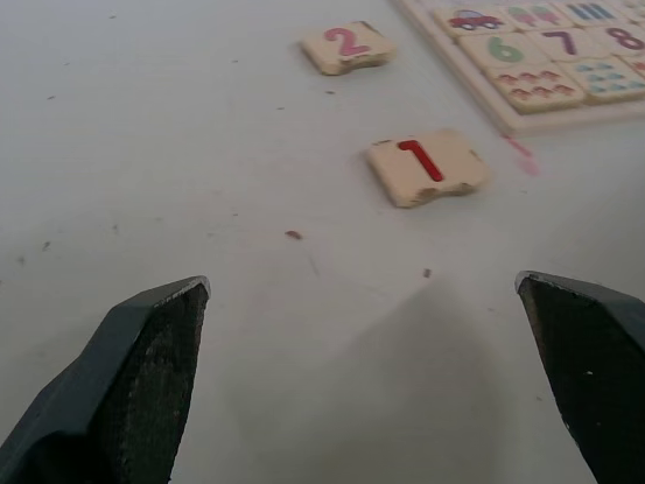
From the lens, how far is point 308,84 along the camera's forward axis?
18.2 centimetres

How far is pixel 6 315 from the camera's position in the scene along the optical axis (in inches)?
4.30

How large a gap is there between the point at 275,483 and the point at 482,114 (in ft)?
0.49

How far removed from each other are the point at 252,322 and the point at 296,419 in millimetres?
26

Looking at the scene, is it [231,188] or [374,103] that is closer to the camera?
[231,188]

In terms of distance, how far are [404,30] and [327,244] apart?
0.14m

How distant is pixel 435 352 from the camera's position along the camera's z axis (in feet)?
0.38

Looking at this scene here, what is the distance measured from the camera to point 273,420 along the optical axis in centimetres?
10.1

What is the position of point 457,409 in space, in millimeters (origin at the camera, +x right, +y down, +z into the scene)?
(32, 39, 107)

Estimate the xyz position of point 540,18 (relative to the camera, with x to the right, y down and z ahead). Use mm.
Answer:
(110, -113, 230)

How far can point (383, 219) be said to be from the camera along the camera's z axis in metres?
0.14

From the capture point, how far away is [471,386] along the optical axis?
111mm

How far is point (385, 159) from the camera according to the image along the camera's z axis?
154 millimetres

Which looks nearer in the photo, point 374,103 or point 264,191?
point 264,191

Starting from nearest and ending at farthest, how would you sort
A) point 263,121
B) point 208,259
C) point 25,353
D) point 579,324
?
point 579,324 < point 25,353 < point 208,259 < point 263,121

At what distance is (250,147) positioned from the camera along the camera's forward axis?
0.15 m

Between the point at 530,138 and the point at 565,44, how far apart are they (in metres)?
0.07

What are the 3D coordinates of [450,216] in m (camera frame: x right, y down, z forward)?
(0.041, -0.008, 0.146)

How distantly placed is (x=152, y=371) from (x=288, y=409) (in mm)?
41

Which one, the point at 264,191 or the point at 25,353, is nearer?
the point at 25,353

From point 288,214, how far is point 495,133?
0.296 feet

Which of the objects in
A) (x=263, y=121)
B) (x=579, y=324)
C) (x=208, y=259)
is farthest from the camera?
(x=263, y=121)

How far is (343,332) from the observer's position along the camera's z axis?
11.6cm
